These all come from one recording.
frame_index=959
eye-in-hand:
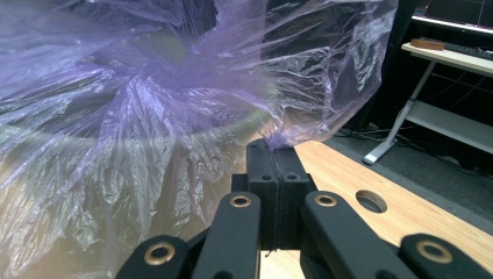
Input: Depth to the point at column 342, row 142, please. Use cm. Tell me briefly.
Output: About 181.2 centimetres.
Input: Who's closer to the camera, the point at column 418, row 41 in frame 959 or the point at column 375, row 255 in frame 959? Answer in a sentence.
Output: The point at column 375, row 255 in frame 959 is in front.
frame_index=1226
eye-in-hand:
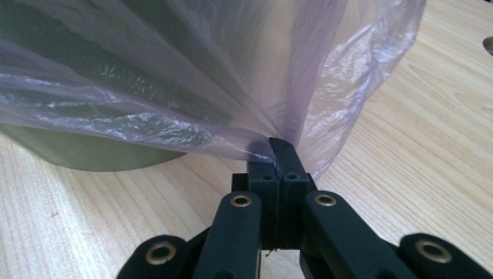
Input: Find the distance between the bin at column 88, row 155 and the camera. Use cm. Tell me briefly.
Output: Maybe 12.3 centimetres.
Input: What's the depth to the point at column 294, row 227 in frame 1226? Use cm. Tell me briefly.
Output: Looks like 7.9 centimetres.
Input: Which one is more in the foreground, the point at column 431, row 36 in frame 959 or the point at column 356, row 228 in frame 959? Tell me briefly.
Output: the point at column 356, row 228 in frame 959
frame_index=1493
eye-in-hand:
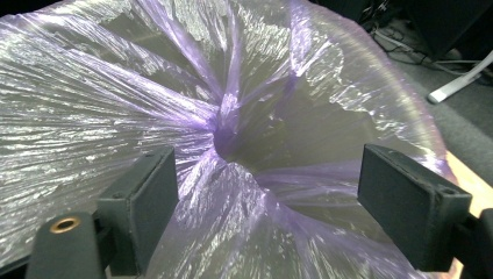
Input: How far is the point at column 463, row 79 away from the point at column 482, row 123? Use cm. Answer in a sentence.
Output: I'd say 29.2 centimetres.
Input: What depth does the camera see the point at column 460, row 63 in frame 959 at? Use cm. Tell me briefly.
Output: Estimated at 117.3 centimetres.
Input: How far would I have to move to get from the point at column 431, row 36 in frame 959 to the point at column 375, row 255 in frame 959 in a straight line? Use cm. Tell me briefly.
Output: Straight line: 186.6 centimetres.
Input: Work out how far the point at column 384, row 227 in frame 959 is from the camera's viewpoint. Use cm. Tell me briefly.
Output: 36.3 centimetres or so.
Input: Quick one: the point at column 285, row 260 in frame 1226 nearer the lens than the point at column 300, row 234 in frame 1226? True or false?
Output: false
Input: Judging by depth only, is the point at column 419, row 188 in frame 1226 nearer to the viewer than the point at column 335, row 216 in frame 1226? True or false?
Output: false
